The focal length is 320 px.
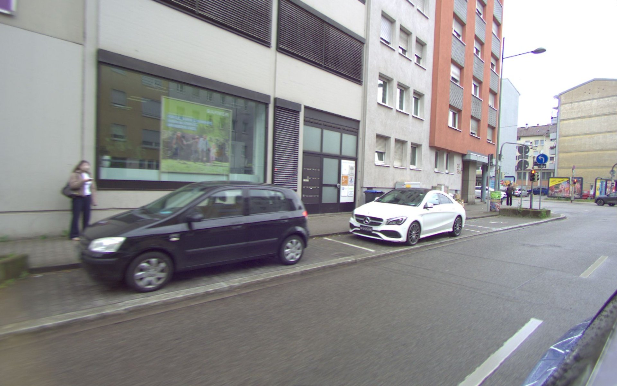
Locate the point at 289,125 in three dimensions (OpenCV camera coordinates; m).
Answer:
(-0.57, -2.27, 11.83)

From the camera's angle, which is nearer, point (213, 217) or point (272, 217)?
point (213, 217)

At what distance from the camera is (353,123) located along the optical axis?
13.8 meters

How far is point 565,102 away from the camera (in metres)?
57.8

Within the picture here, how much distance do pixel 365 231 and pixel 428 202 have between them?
1.89m

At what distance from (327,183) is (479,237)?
18.4ft

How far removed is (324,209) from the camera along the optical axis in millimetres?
12763

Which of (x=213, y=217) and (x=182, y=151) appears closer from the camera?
(x=213, y=217)

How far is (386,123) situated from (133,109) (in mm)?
10944

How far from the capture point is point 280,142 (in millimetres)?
11500

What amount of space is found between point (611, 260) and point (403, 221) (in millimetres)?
4431

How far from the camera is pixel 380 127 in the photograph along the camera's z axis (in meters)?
15.0

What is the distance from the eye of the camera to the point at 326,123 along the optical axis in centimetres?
1277

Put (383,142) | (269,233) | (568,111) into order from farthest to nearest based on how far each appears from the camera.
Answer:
(568,111) → (383,142) → (269,233)

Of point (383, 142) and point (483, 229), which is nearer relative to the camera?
point (483, 229)

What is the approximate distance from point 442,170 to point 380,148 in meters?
6.72

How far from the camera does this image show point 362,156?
1425cm

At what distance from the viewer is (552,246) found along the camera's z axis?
8.53 metres

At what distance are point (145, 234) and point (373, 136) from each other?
12.0m

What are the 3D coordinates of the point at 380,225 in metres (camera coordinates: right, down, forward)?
(1.91, 0.89, 8.03)

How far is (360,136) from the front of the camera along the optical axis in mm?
14185

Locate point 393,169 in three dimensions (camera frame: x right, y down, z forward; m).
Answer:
(4.44, -0.95, 15.89)

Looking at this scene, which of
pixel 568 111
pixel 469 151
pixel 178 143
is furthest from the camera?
pixel 568 111
